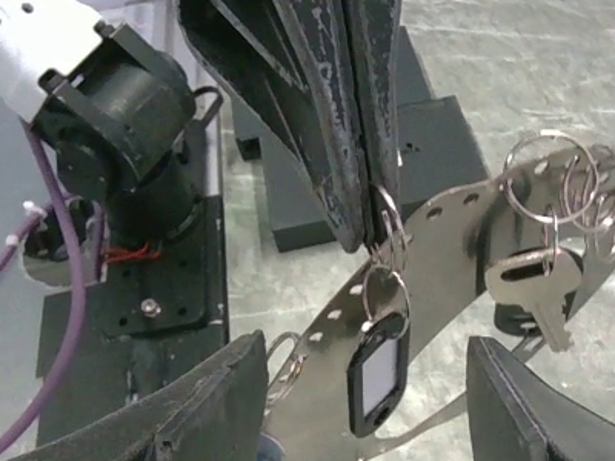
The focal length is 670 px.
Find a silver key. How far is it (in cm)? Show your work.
Position in the image: (532, 278)
Endpoints: (526, 310), (572, 257)
Size in the image = √((572 − 526)² + (310 − 257)²) = 70 px
Actual size ≈ 1.9 cm
Distance from the camera = focal length × actual size / size in the image = 670 × 1.9 / 70 = 18.2 cm
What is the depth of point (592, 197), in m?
0.169
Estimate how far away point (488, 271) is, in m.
0.173
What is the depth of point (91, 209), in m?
0.475
